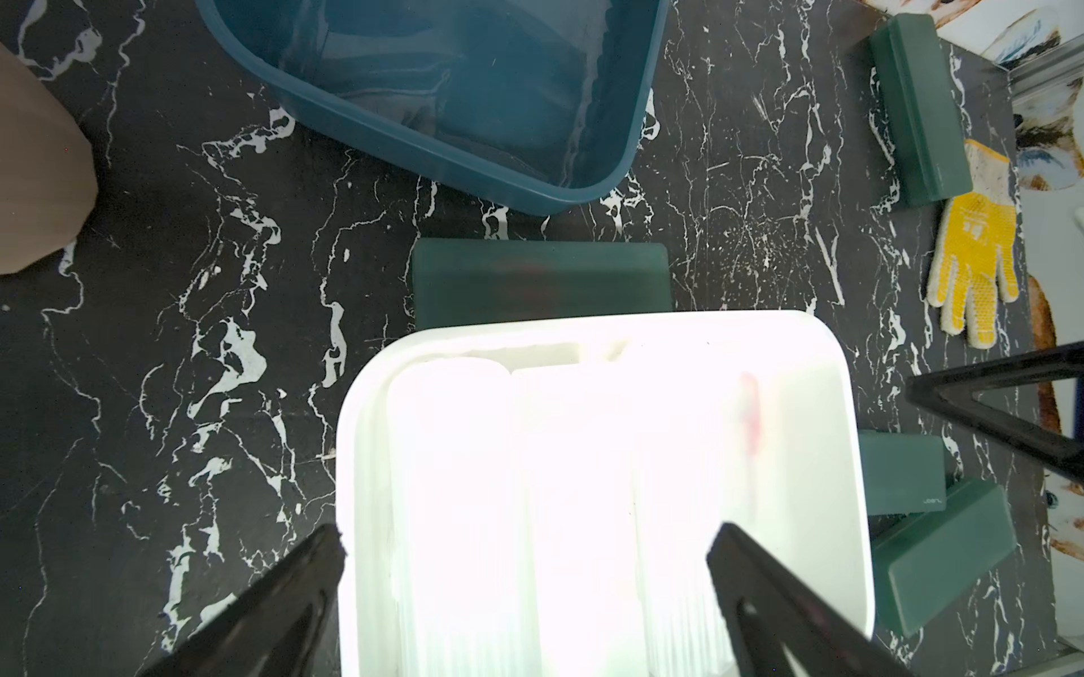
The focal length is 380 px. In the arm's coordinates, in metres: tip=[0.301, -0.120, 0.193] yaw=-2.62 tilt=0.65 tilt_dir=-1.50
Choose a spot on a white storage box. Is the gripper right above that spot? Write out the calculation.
White storage box: pixel (361, 445)
Spot straight below the gripper: (458, 448)
Error right in the picture ≈ -0.050 m
Error up in the picture ≈ 0.007 m
Picture right, in the arm's axes = (cos(yaw), sin(yaw)) = (cos(-2.62), sin(-2.62)) = (-0.867, -0.498)
Picture up, in the arm's axes = (-sin(yaw), cos(yaw)) = (0.498, -0.867)
Move = error right · picture right + error up · picture up = -0.050 · (-0.867, -0.498) + 0.007 · (0.498, -0.867) = (0.047, 0.019) m
Goal = tip + move = (0.301, -0.120) + (0.047, 0.019) = (0.348, -0.101) m
Length of the move = √(0.047² + 0.019²) = 0.051 m
Lined up (within 0.02 m)? 0.051 ≥ 0.02, so no
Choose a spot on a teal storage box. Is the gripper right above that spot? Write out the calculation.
Teal storage box: pixel (411, 132)
Spot straight below the gripper: (458, 448)
Error right in the picture ≈ -0.032 m
Error up in the picture ≈ 0.161 m
Picture right, in the arm's axes = (cos(yaw), sin(yaw)) = (cos(-2.62), sin(-2.62)) = (-0.867, -0.498)
Picture up, in the arm's axes = (-sin(yaw), cos(yaw)) = (0.498, -0.867)
Move = error right · picture right + error up · picture up = -0.032 · (-0.867, -0.498) + 0.161 · (0.498, -0.867) = (0.108, -0.124) m
Goal = tip + move = (0.301, -0.120) + (0.108, -0.124) = (0.409, -0.244) m
Length of the move = √(0.108² + (-0.124)²) = 0.164 m
Lined up (within 0.02 m)? 0.164 ≥ 0.02, so no
